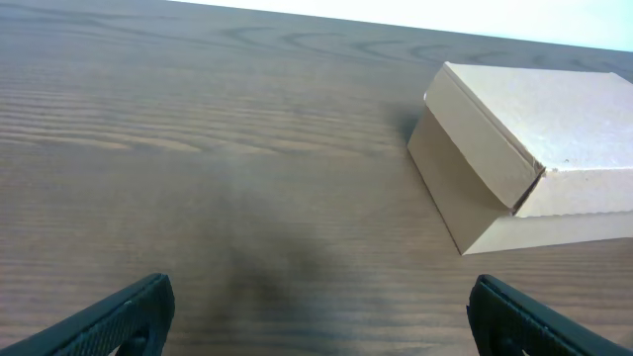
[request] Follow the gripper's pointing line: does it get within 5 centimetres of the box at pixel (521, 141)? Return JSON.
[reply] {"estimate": false}
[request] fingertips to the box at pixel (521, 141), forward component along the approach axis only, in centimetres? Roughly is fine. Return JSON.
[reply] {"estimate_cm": 12}
